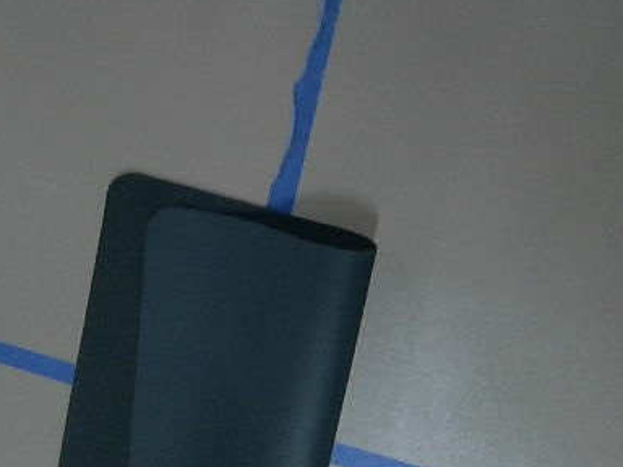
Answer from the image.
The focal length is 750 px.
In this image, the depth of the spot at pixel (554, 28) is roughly 23.7 cm.
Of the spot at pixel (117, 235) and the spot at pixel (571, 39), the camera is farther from the spot at pixel (117, 235).
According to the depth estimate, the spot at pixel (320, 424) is 28.1 cm from the camera.
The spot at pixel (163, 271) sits 27.1 cm from the camera.
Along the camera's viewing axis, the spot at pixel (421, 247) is 26.4 cm out.
